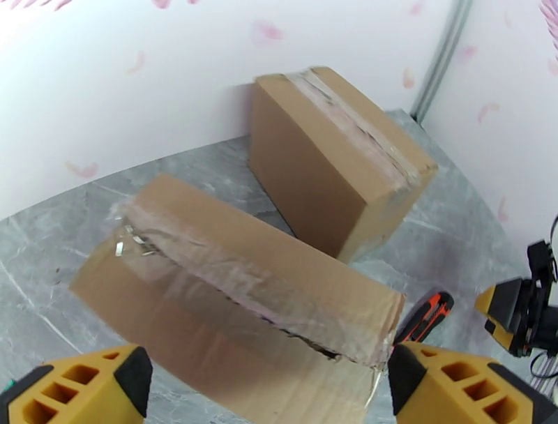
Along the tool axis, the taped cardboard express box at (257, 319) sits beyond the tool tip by 7.6 cm.
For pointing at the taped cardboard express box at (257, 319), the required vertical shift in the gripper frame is down.
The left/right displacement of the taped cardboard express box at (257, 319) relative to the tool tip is 1.2 cm left.
